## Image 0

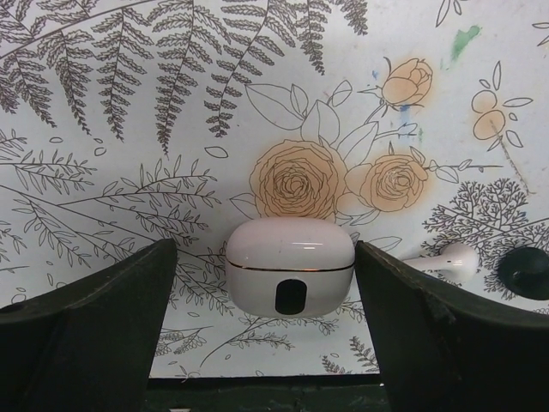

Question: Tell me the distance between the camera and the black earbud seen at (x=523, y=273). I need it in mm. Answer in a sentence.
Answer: That's 156 mm.

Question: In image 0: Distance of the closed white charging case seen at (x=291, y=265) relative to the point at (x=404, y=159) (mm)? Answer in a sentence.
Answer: They're about 64 mm apart.

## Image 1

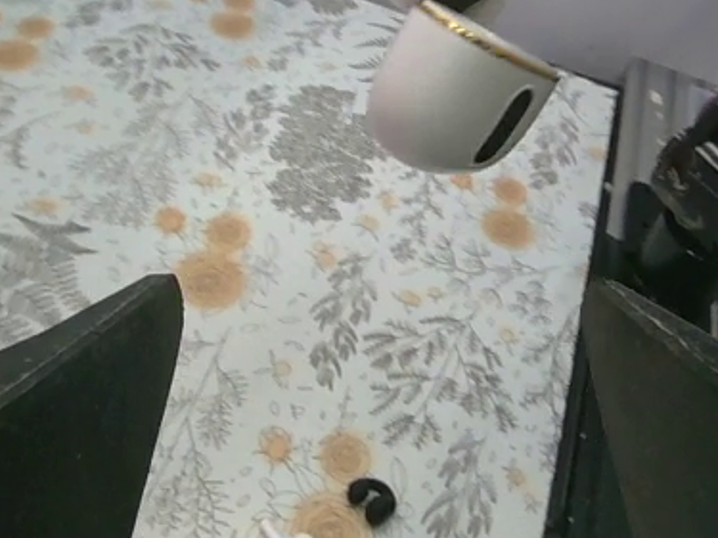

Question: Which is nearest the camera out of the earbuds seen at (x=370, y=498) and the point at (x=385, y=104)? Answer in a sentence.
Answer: It looks like the point at (x=385, y=104) is nearer.

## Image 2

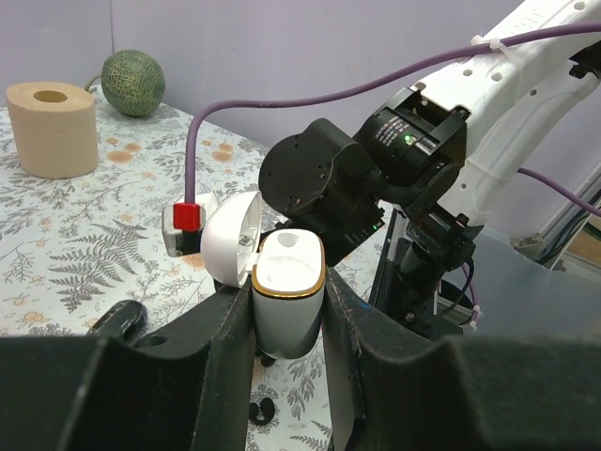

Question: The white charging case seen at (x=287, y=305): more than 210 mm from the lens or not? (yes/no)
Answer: no

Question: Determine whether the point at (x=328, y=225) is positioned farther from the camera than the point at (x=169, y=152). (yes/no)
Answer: no

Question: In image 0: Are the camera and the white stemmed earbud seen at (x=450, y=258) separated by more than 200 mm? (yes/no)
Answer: no

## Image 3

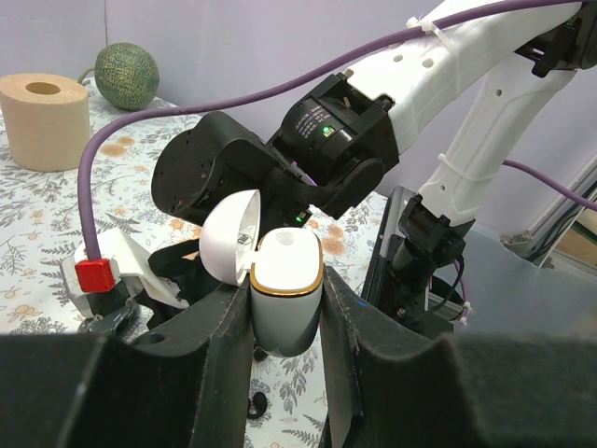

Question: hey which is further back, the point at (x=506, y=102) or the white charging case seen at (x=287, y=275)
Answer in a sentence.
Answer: The point at (x=506, y=102) is farther.

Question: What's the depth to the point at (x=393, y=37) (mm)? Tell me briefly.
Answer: Close to 269 mm.

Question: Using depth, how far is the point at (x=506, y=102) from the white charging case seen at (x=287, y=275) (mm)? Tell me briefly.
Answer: Just about 358 mm.

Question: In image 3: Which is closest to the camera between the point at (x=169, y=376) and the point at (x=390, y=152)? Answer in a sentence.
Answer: Pretty sure it's the point at (x=169, y=376).

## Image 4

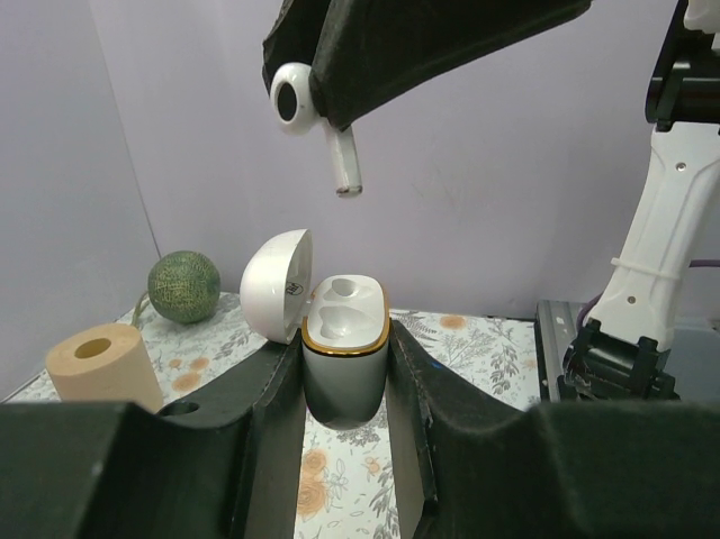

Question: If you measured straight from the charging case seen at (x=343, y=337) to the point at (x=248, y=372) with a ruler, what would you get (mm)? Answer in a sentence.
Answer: They're about 26 mm apart.

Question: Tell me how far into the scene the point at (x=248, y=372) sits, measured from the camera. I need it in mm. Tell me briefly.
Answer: 95 mm, roughly.

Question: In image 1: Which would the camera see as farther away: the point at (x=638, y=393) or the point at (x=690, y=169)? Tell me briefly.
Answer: Probably the point at (x=690, y=169).

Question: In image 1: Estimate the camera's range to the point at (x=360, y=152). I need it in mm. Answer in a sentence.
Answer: The camera is 579 mm from the point at (x=360, y=152).

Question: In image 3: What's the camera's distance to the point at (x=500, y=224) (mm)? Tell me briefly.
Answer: Roughly 767 mm.

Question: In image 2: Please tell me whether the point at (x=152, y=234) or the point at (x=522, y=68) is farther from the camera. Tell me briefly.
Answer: Farther: the point at (x=152, y=234)

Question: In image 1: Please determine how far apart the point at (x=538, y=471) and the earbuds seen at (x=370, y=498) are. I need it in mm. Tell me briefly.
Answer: Around 101 mm, point to point.

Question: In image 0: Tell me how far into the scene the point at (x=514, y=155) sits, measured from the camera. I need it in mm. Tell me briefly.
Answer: About 139 mm from the camera.

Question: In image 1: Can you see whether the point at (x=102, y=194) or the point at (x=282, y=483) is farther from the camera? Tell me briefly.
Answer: The point at (x=102, y=194), by depth.

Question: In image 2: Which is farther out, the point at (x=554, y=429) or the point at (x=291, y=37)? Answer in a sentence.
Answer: The point at (x=291, y=37) is deeper.

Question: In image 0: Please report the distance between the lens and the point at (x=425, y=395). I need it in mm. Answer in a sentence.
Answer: The depth is 84 mm.

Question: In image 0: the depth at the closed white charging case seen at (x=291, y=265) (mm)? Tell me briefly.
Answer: Looks like 130 mm.

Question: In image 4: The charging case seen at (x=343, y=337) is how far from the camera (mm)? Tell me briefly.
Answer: Roughly 110 mm from the viewpoint.

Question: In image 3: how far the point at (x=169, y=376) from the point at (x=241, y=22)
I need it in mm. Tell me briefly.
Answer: ~807 mm

